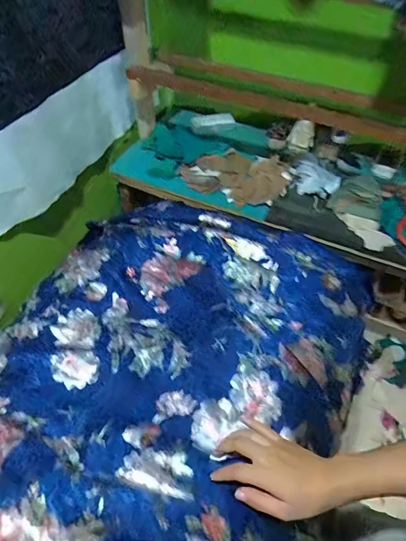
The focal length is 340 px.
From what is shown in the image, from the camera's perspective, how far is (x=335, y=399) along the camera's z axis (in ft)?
1.62

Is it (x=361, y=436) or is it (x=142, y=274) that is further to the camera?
(x=361, y=436)

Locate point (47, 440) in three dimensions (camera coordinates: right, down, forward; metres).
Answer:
(-0.203, 0.223, 0.444)

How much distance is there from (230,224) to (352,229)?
0.39 m

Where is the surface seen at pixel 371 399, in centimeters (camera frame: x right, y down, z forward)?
(58.4, 44.7, 118.0)

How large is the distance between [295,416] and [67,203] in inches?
35.92

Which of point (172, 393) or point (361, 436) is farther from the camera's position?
point (361, 436)

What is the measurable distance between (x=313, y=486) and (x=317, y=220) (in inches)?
30.74

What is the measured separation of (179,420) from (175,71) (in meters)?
1.08

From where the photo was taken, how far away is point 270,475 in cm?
38.1

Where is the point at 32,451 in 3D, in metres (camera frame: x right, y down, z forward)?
(-0.200, 0.213, 0.399)

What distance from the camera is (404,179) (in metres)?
0.99

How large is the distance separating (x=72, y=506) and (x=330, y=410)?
34.5 cm

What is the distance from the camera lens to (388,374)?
1273 mm

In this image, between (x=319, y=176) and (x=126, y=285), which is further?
(x=319, y=176)

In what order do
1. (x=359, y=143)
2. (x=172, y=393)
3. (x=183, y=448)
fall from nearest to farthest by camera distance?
(x=183, y=448) → (x=172, y=393) → (x=359, y=143)

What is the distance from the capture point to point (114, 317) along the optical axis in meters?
0.58

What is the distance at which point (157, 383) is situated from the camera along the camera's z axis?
50.6 cm

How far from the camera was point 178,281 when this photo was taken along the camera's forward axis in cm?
59.2

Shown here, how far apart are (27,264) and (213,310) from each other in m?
0.64

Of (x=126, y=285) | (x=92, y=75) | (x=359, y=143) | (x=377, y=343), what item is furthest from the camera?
(x=377, y=343)

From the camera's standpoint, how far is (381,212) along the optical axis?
892 mm

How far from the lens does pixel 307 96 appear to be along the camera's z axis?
946 millimetres
